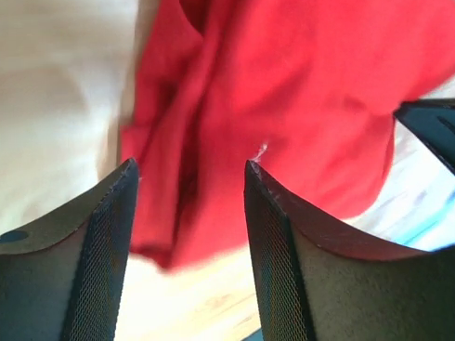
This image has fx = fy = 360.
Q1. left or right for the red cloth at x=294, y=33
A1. right

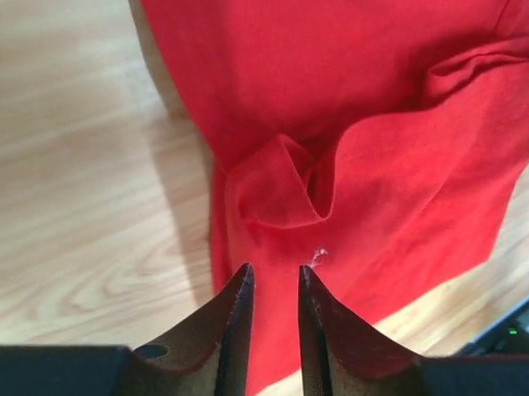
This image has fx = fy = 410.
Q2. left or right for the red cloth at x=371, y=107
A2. right

